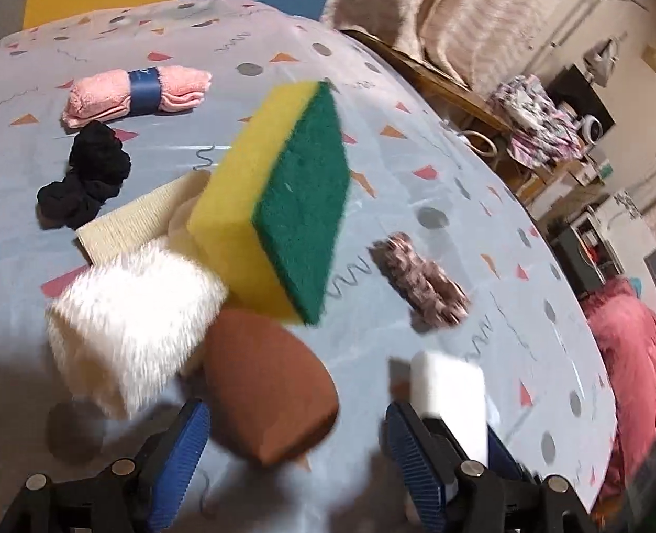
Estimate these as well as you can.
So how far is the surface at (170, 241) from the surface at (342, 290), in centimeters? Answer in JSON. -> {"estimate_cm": 11.7}
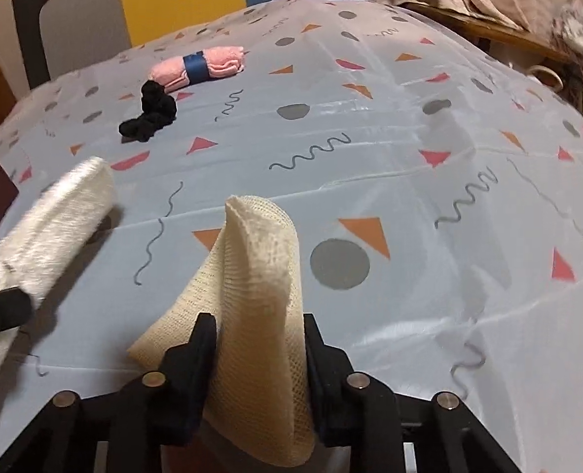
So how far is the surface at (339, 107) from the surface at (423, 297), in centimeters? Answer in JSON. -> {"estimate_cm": 19.1}
